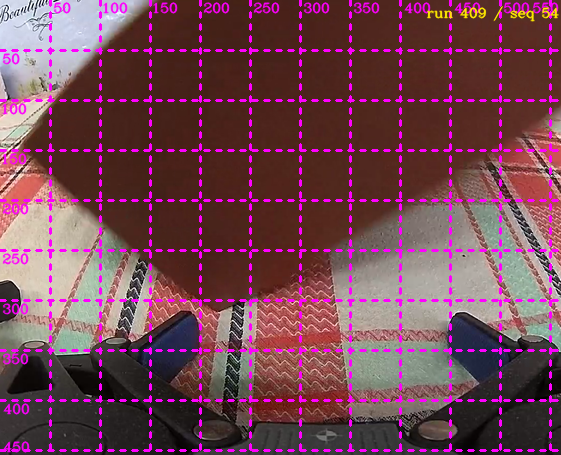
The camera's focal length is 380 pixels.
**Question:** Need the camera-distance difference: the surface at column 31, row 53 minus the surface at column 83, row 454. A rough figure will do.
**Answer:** 344 millimetres.

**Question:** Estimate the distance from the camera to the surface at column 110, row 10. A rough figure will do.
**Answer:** 371 millimetres.

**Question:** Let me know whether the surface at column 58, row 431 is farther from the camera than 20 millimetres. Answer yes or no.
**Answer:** Yes.

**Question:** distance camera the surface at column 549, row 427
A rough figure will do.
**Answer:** 47 millimetres.

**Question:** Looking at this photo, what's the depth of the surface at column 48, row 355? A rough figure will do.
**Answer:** 78 millimetres.

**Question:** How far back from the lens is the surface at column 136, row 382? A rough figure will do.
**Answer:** 72 millimetres.

